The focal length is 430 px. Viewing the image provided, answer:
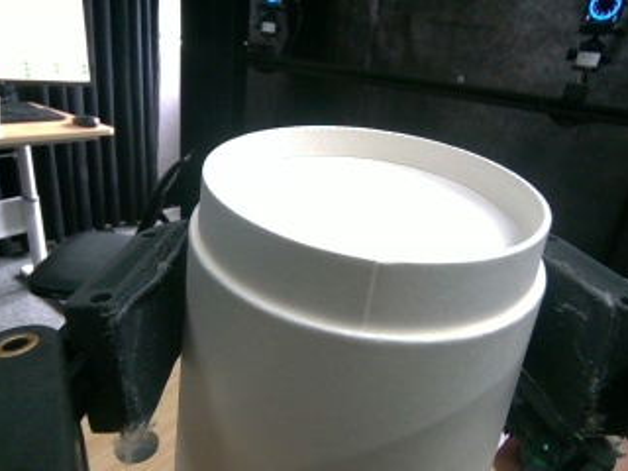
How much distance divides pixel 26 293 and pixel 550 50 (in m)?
2.034

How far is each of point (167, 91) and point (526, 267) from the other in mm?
2628

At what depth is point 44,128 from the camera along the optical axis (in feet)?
4.372

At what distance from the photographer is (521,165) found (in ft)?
3.762

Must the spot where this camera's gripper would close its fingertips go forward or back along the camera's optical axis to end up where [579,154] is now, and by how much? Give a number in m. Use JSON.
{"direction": "forward", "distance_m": 0.952}

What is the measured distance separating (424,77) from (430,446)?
1.243 m

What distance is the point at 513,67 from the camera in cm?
107.3

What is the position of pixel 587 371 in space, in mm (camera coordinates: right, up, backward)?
(48, -24, -76)

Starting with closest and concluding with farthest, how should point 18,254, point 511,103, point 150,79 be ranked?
point 511,103 → point 18,254 → point 150,79

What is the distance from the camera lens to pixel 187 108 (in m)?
1.378

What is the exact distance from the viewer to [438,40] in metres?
1.138

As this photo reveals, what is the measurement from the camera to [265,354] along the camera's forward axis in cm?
6.3

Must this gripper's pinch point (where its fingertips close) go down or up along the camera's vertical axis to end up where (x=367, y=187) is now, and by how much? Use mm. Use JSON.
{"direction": "up", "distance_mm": 18}

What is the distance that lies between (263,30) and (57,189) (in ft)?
4.348

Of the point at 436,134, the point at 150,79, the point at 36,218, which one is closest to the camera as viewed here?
the point at 436,134

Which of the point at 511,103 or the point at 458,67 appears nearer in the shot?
the point at 511,103

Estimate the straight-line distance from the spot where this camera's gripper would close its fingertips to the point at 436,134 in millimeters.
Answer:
1208

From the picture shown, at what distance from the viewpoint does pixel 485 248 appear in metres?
0.073

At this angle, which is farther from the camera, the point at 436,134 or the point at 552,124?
the point at 436,134

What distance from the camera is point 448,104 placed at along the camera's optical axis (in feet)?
3.919

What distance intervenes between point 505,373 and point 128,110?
2.444m

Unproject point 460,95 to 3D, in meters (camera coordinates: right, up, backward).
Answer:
(0.365, 0.351, -1.074)

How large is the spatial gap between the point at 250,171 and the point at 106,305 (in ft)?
0.120

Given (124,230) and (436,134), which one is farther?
(124,230)

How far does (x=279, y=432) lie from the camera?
0.066 m

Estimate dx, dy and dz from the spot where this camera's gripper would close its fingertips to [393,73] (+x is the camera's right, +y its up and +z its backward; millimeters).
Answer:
(207, 445, -1042)

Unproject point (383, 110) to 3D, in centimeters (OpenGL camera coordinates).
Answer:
(20.8, 37.4, -128.6)
